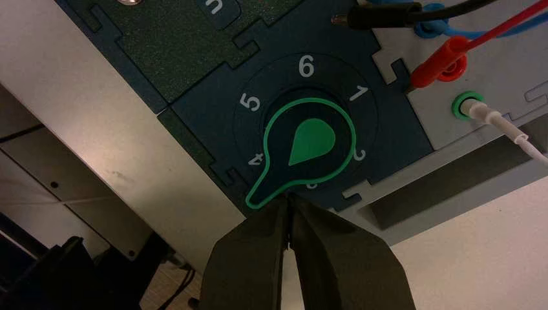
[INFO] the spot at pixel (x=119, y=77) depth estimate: 8.7in
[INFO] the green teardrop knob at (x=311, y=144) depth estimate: 4.8in
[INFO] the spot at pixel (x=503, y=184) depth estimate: 5.9in
